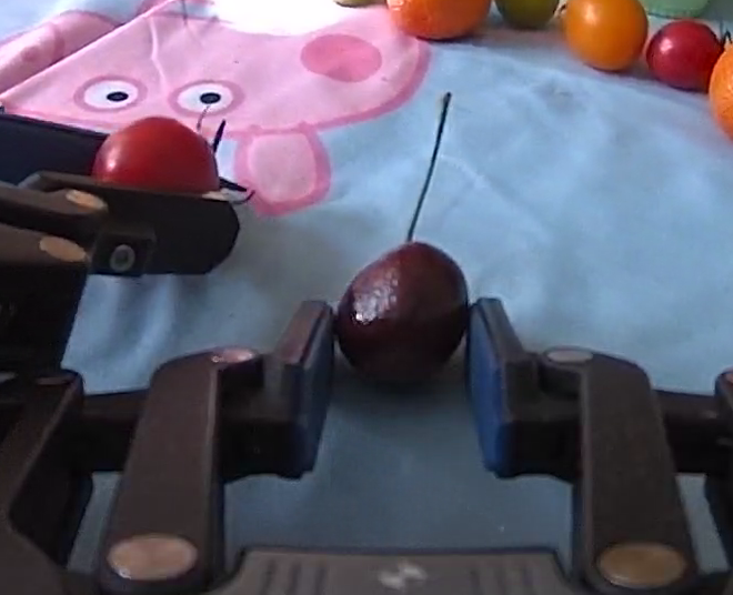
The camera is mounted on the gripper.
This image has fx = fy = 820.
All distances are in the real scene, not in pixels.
Q: I'm wondering how far the spot at (274, 402) is from the spot at (117, 265). Round it.
A: ~6 cm
Q: Who's farther from the camera here, the spot at (382, 59) or the spot at (117, 265)?
A: the spot at (382, 59)
Q: how far is it the spot at (688, 9) to the spot at (49, 541)
Round it.
A: ~34 cm
Q: How far is the spot at (274, 402) from where the picture was taken? Round it.
A: ~10 cm
